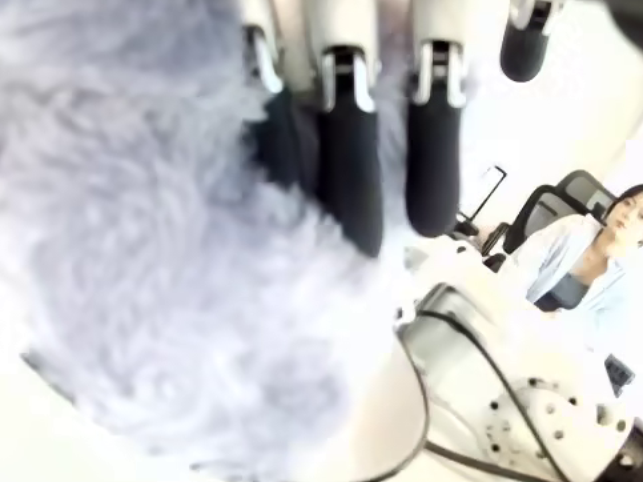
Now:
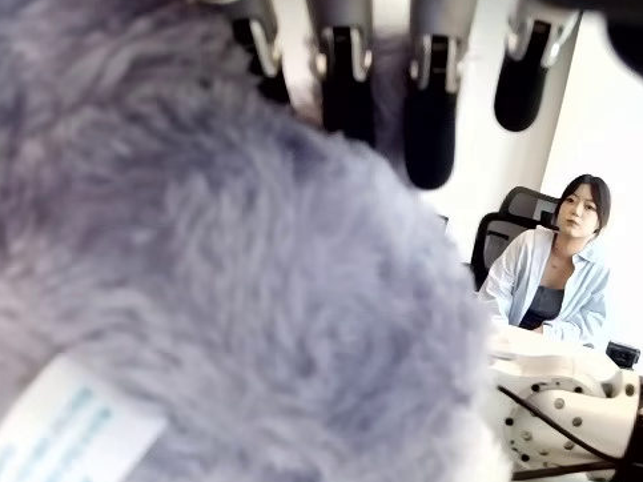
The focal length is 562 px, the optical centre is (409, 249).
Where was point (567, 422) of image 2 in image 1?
[548, 431]
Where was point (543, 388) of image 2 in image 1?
[540, 385]
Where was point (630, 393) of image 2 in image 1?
[620, 428]
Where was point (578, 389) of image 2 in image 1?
[572, 400]
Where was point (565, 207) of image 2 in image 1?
[619, 207]
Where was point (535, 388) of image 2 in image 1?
[532, 382]
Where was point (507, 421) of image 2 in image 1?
[492, 404]
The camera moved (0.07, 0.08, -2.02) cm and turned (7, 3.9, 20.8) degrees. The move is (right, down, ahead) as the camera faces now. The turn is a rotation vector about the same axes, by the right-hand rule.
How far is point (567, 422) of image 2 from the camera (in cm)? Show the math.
Match in image 1: (548, 431)
Lens distortion: too large to triangulate
Depth by eye ~ 23.4 cm
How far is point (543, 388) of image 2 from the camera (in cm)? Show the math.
Match in image 1: (540, 385)
Lens distortion: too large to triangulate
Depth by eye ~ 24.2 cm
